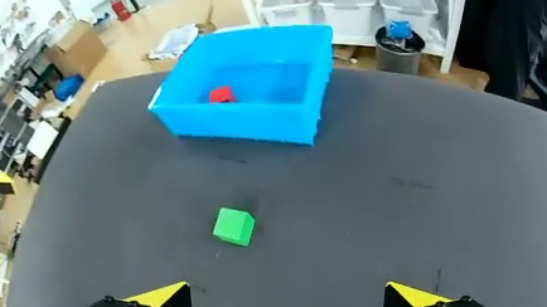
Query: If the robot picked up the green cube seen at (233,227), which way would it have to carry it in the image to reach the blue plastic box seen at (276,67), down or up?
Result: Up.
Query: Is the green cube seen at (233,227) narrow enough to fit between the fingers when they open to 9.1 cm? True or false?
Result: True.
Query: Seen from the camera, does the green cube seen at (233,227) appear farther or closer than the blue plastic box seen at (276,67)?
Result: Closer.
